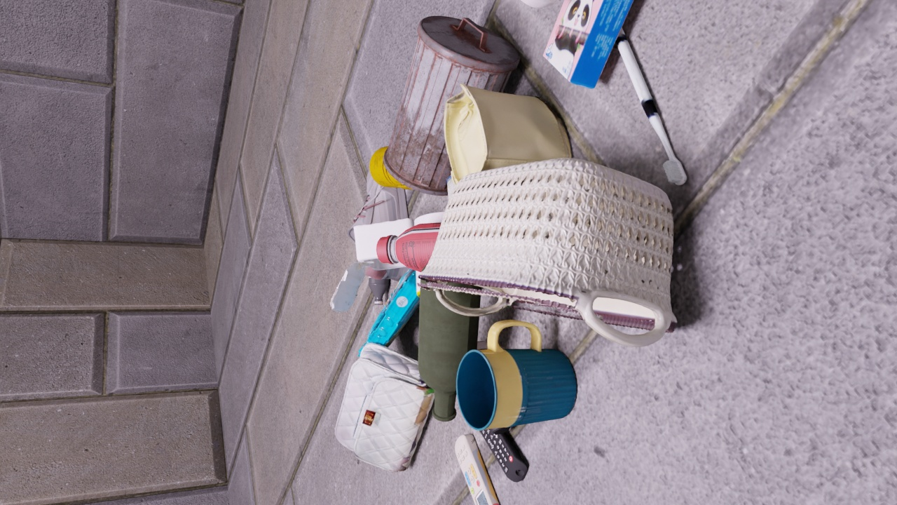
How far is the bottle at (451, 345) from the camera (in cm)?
77.9
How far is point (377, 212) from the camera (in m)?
1.062
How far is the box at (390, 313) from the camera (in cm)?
100.5
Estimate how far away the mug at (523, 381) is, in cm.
69.7
